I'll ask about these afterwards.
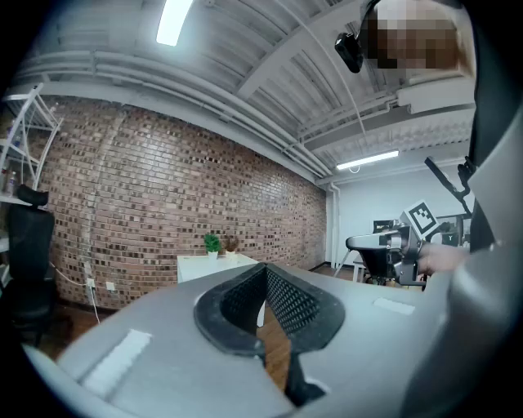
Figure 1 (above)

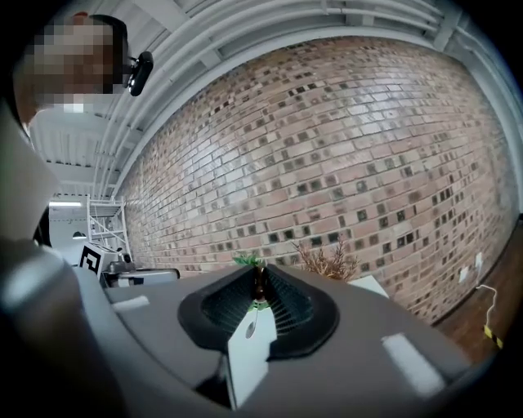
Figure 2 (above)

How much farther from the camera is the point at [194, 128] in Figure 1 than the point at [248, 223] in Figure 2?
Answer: 0.69 m
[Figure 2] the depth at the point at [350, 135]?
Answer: 0.45 m
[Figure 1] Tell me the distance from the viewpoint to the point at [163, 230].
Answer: 1.06 m
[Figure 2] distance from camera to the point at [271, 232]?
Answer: 0.58 m
